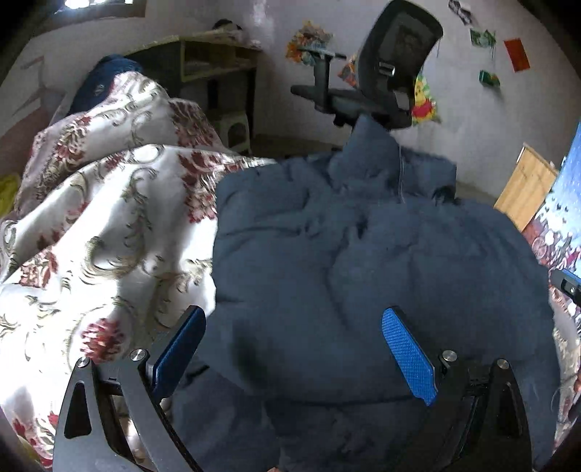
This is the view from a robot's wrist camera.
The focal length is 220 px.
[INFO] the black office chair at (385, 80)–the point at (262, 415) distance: 951 millimetres
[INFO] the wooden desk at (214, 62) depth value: 658 millimetres
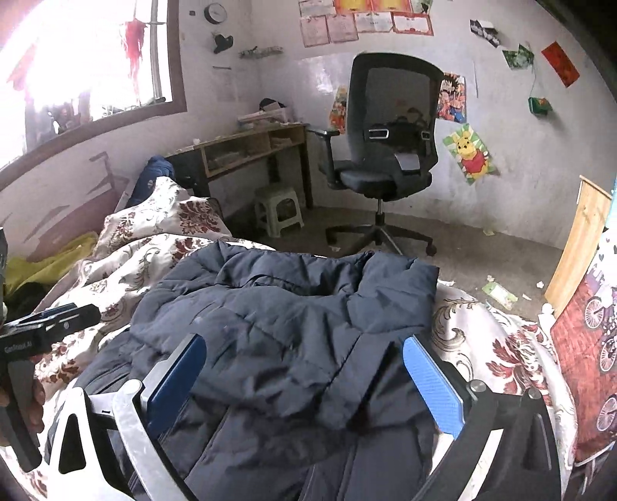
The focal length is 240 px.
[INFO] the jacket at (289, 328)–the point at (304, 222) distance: 1534 millimetres
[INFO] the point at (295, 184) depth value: 1924 millimetres
